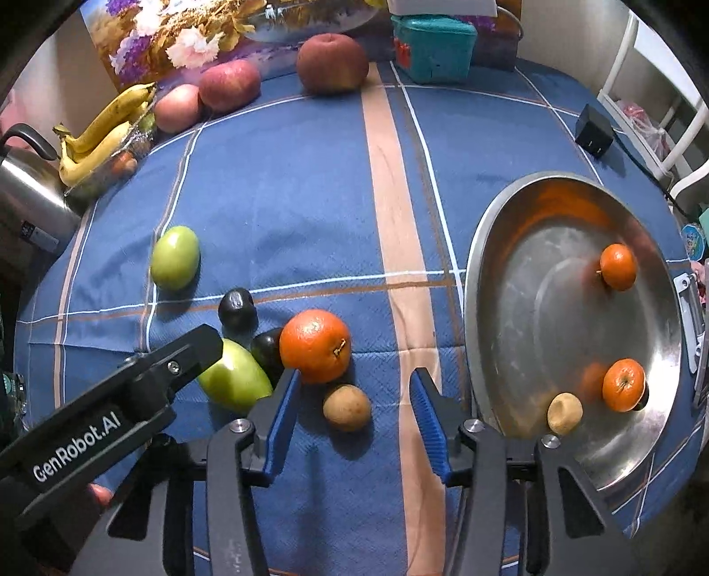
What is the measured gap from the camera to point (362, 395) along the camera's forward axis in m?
0.137

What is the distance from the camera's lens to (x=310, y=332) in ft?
0.435

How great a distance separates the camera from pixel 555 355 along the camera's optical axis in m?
0.143

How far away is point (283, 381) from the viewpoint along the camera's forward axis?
105 mm

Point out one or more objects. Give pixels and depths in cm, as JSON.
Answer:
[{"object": "metal pan", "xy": [470, 288], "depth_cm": 12.9}, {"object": "small brown fruit", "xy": [347, 408], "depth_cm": 13.2}]

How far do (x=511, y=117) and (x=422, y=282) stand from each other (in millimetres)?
225

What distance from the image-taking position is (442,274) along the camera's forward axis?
0.538 feet

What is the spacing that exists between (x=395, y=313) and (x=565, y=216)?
0.532 feet

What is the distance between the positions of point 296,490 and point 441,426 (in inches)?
4.61

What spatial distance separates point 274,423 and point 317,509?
104 mm

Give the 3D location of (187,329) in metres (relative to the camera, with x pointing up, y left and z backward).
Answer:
(-0.019, 0.123, -0.175)

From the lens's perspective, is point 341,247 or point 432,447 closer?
point 432,447

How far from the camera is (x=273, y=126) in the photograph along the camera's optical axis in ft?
0.724

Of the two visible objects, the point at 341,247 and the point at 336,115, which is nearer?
the point at 341,247

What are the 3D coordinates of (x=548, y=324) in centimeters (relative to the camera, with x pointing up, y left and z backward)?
(-1.3, -13.2, -15.0)

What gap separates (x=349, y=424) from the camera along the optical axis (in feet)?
0.436

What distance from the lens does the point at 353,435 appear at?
14.6 centimetres

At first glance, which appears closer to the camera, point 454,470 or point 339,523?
point 454,470
